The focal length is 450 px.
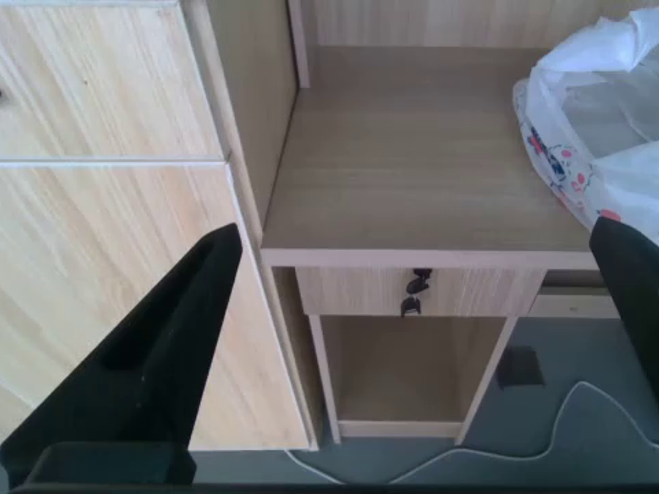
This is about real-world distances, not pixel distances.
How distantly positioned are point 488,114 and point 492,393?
0.676 m

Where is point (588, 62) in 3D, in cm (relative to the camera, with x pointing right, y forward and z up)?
(34.0, 57.6, 24.3)

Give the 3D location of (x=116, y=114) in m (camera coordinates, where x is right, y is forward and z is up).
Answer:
(-0.170, 0.384, 0.105)

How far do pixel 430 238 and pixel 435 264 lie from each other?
30mm

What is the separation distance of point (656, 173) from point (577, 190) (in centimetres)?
7.9

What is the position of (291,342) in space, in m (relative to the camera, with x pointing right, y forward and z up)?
(-0.050, 0.616, -0.131)

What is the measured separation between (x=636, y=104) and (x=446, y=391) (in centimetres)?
60.8

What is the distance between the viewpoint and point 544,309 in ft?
1.891

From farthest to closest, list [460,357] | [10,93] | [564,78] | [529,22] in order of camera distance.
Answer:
[460,357]
[529,22]
[564,78]
[10,93]

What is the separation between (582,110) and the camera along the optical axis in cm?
59.4

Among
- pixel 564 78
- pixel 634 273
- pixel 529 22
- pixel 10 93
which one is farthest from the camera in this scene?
pixel 529 22

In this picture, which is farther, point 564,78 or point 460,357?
point 460,357

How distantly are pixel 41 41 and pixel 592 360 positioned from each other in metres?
1.186

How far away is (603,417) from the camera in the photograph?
38.29 inches

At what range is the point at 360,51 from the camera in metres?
0.746

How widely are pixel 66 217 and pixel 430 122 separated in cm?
44.8

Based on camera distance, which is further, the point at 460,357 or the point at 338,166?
the point at 460,357

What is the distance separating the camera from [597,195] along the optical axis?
44.9cm

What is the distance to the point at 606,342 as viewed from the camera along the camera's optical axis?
3.556 feet

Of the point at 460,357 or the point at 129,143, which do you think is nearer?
the point at 129,143

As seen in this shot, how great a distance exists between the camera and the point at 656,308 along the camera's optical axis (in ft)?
0.303

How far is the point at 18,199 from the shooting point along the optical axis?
1.453 feet

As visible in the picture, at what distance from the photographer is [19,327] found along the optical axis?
1.955 feet
